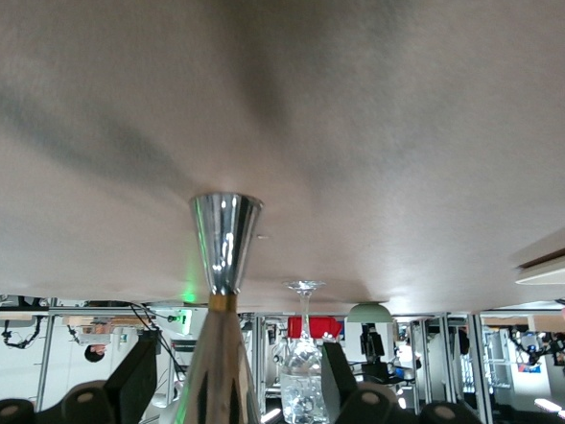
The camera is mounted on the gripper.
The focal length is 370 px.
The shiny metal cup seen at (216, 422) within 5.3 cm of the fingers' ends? Yes
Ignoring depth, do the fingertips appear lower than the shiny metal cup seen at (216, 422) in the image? No
